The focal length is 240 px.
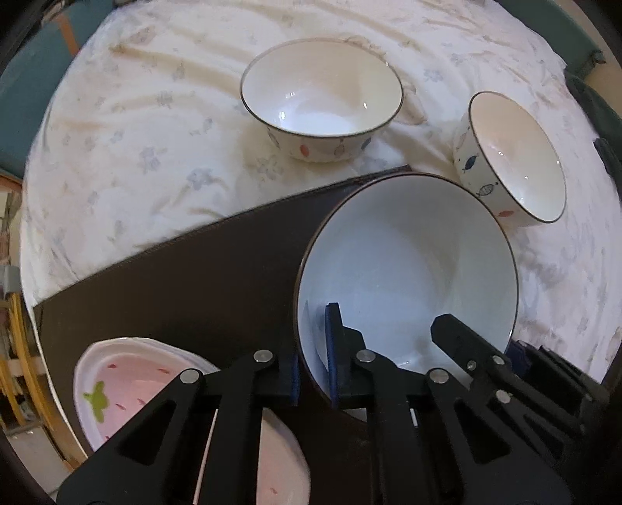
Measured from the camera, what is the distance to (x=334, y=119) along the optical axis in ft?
0.599

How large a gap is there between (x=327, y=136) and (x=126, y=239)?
18.6cm

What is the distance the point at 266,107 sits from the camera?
6.08 inches

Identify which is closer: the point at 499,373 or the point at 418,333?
the point at 499,373

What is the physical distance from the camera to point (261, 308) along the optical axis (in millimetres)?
158

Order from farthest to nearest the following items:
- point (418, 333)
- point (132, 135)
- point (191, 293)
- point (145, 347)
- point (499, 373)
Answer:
point (132, 135), point (191, 293), point (418, 333), point (145, 347), point (499, 373)

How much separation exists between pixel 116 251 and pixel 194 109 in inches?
6.04

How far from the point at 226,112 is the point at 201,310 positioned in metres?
0.172

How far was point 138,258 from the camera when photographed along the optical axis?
0.162 m

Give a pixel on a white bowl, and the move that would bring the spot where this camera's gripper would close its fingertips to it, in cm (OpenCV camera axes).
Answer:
[408, 267], offset (5.9, -2.4, 0.7)

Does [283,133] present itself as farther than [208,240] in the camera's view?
No

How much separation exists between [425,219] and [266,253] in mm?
106

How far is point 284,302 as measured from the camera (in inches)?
6.26

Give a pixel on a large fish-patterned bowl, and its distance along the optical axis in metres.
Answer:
(323, 100), 0.185 metres

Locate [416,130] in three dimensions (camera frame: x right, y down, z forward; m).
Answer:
(0.085, -0.098, 0.166)

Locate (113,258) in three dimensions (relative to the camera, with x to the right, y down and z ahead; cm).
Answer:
(-18.0, 0.8, 16.2)

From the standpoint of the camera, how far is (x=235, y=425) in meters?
0.047

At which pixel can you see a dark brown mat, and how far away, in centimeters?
[187, 279], 16.0 centimeters

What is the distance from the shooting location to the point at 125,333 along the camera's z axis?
0.151 m

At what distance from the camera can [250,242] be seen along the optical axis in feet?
0.543

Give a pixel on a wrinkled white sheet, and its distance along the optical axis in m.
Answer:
(128, 147), 0.179 m
